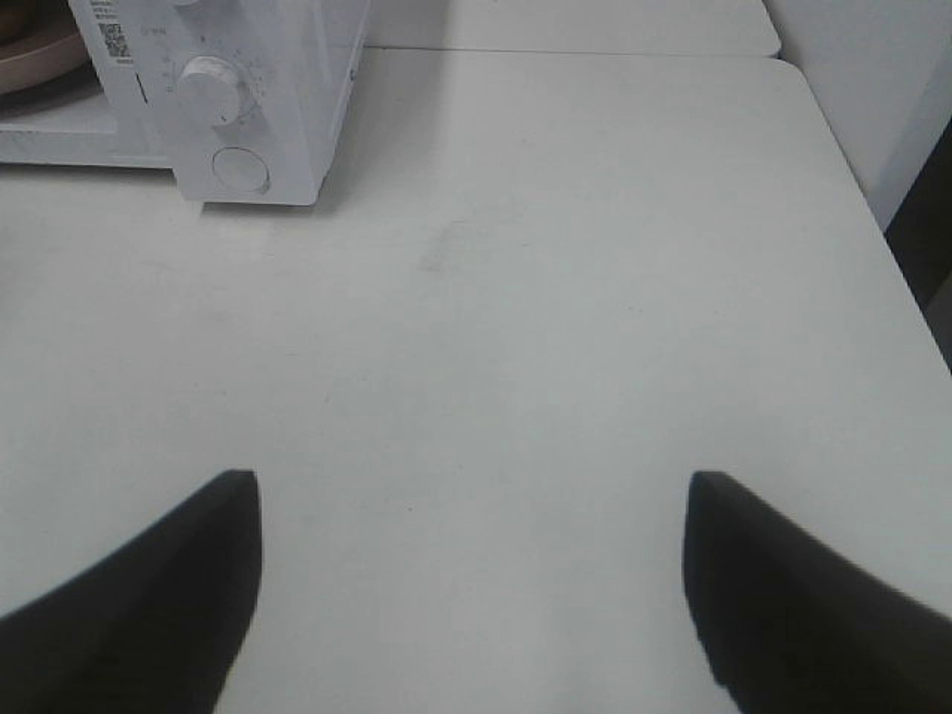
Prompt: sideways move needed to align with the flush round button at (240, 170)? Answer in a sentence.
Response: I need to move sideways to line up with the flush round button at (240, 170), and the move is 5.8 inches to the left.

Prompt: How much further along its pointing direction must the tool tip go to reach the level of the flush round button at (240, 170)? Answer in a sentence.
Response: The approach-axis offset between the TCP and the flush round button at (240, 170) is 15.9 inches.

